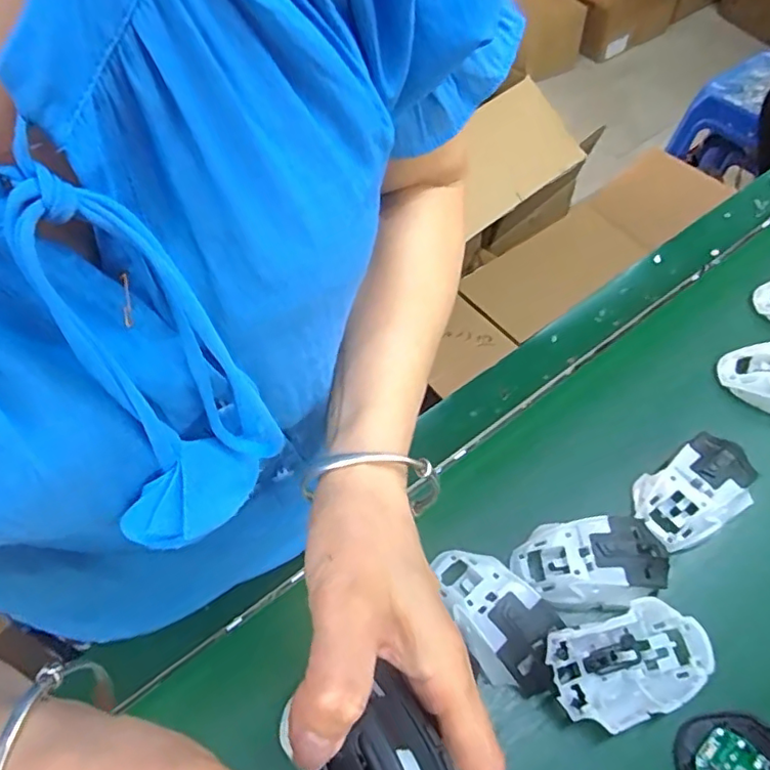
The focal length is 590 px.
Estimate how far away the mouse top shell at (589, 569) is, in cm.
44.8
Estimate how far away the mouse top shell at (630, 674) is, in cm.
41.1
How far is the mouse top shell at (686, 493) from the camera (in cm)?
47.9
